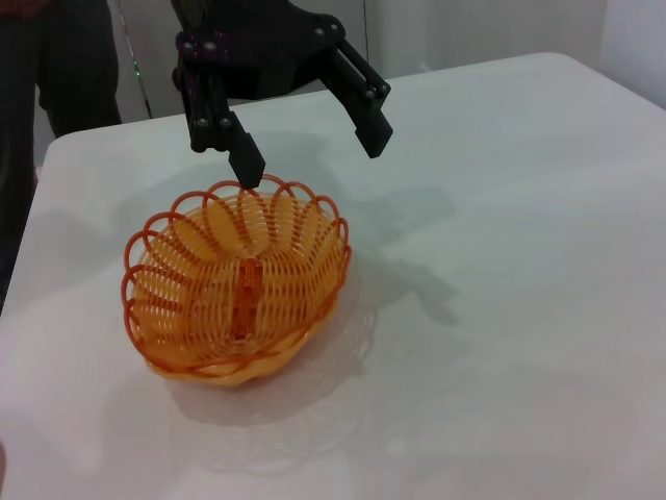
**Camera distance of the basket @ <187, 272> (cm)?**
The depth is 43cm.

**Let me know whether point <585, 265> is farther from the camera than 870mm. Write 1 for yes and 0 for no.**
0

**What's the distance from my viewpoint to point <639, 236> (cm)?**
I'd say 48cm.

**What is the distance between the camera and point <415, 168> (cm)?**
Close to 58cm.

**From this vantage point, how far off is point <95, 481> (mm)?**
Depth: 329mm.

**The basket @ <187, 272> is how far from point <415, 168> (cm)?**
I'd say 25cm.

